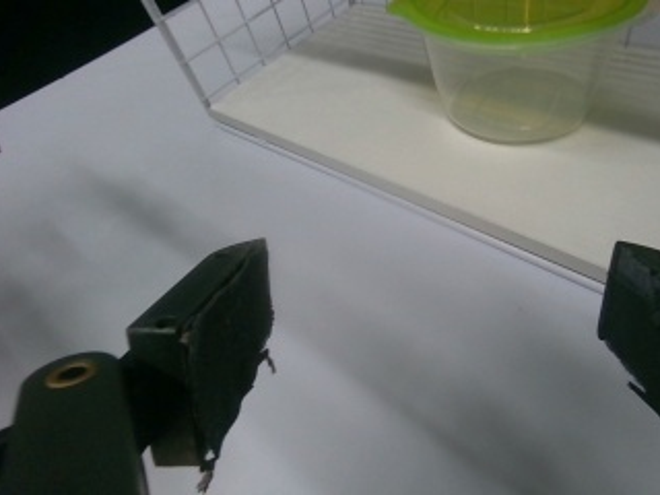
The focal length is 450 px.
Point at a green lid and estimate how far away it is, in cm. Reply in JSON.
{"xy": [473, 21], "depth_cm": 18.0}
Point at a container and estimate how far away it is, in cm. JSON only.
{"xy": [518, 50], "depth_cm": 16.7}
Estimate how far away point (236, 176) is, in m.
0.267
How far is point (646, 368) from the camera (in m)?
0.081
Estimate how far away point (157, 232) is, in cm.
24.7
